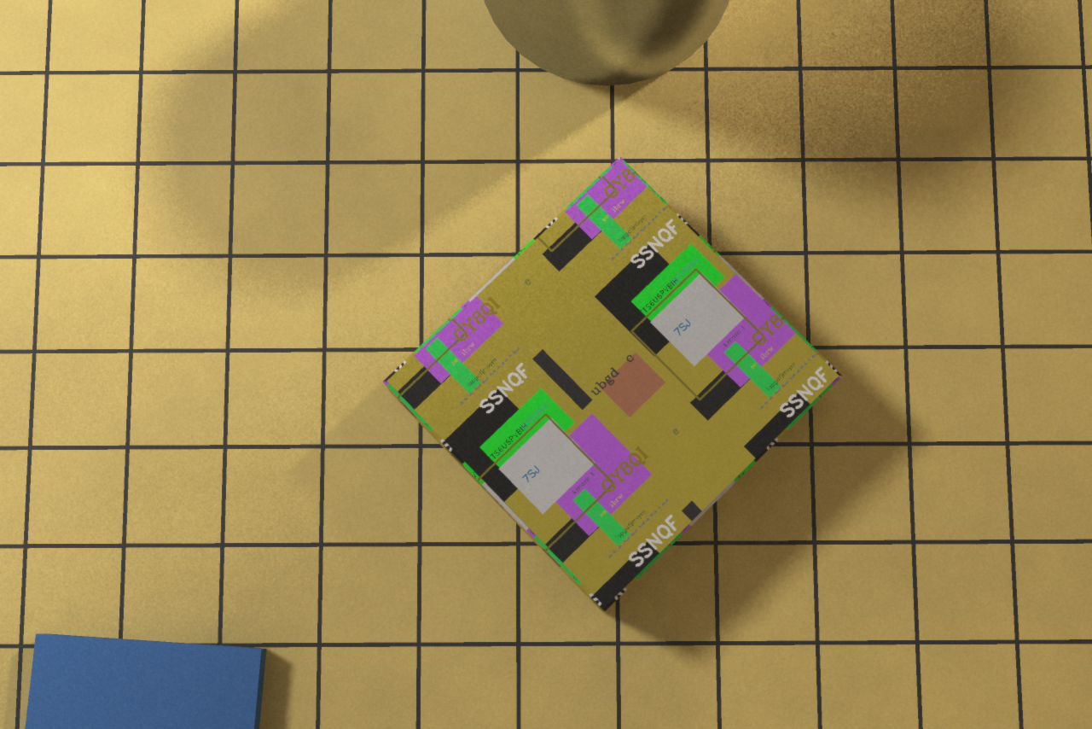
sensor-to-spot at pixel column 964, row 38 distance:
456 mm
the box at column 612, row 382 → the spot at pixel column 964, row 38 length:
146 mm
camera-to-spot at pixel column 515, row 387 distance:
414 mm
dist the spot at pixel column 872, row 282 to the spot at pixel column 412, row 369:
130 mm
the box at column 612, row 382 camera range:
414 mm
